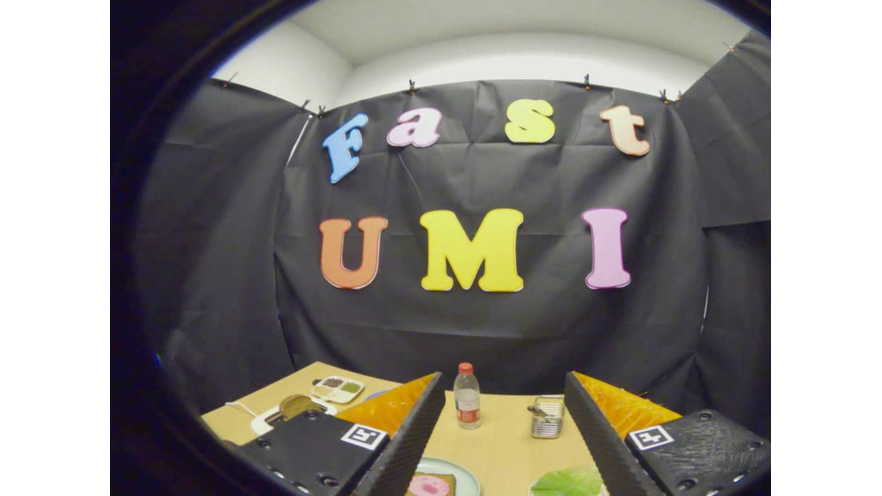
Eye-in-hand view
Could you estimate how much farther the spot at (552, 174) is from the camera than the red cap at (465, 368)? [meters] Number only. 0.297
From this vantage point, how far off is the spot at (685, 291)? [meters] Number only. 0.561
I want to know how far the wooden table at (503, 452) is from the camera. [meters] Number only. 0.380
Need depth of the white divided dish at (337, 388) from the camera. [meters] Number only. 0.664
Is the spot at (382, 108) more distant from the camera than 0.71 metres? Yes.
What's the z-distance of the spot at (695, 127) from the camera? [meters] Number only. 0.502
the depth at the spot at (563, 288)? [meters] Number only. 0.745
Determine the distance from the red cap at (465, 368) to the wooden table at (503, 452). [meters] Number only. 0.261
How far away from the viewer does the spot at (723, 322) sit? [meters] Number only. 0.380
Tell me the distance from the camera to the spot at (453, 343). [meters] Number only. 0.847
